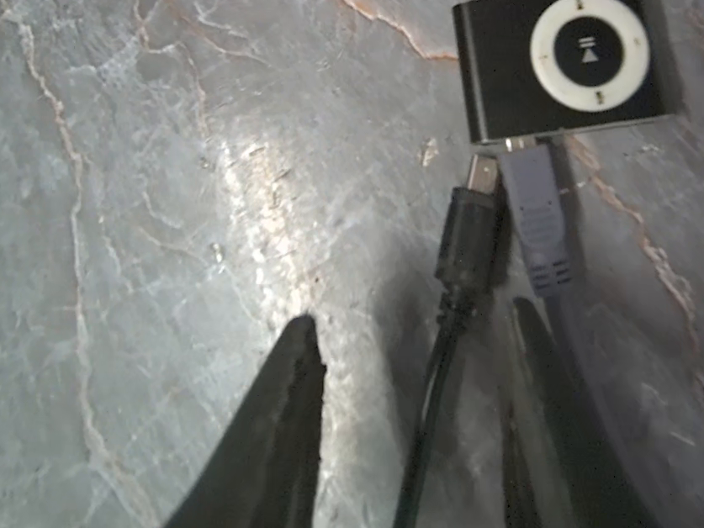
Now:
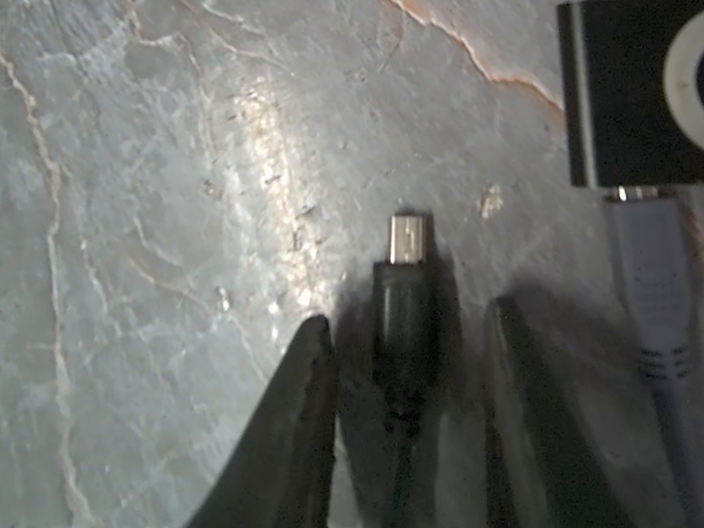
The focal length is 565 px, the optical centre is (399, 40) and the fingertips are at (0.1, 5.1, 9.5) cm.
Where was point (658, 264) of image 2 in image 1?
[536, 195]
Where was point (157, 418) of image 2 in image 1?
[162, 359]
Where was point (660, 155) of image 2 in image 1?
[532, 111]
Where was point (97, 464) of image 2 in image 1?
[111, 405]
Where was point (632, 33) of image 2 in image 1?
[506, 22]
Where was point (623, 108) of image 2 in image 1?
[503, 79]
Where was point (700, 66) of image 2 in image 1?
[556, 42]
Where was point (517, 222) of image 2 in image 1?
[450, 166]
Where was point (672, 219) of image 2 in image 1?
[545, 160]
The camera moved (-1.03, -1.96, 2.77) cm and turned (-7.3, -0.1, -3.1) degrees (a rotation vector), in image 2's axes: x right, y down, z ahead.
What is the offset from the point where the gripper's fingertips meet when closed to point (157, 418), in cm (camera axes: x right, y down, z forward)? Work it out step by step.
Match in image 1: (162, 359)
Lens distortion: small
Without the rotation = (162, 359) rotated by (7.3, 0.1, 3.1) degrees = (163, 258)
Shift in y = 258 - 418 = -160 px
Pixels from centre = 258 - 40 = 218 px
Depth = (focal length * move down - pixels from centre * move ahead) / shift = (565 * (-1.96) - 218 * 2.77) / (-160) = (-1107.4 - 603.86) / (-160) = -1711.26 / (-160) = 10.7 cm
Right of the camera ~ -4.6 cm
Down from the camera ~ 6.7 cm
From the fingertips = (right, down, depth) - fingertips = (-4.6, 6.7, 10.7) - (0.1, 5.1, 9.5) = (-4.7, 1.6, 1.2) cm
Would closing now pinch that exact spot? no
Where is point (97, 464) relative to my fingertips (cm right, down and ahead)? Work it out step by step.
Match in image 1: (111, 405)
Lens distortion: small
Without the rotation = (111, 405) rotated by (7.3, 0.1, 3.1) degrees = (115, 296)
Shift in y = 296 - 464 = -168 px
Pixels from centre = 296 - 40 = 256 px
Depth = (focal length * move down - pixels from centre * move ahead) / shift = (565 * (-1.96) - 256 * 2.77) / (-168) = (-1107.4 - 709.12) / (-168) = -1816.52 / (-168) = 10.8 cm
Right of the camera ~ -5.8 cm
Down from the camera ~ 7.6 cm
From the fingertips = (right, down, depth) - fingertips = (-5.8, 7.6, 10.8) - (0.1, 5.1, 9.5) = (-5.9, 2.5, 1.3) cm
Would closing now pinch that exact spot? no
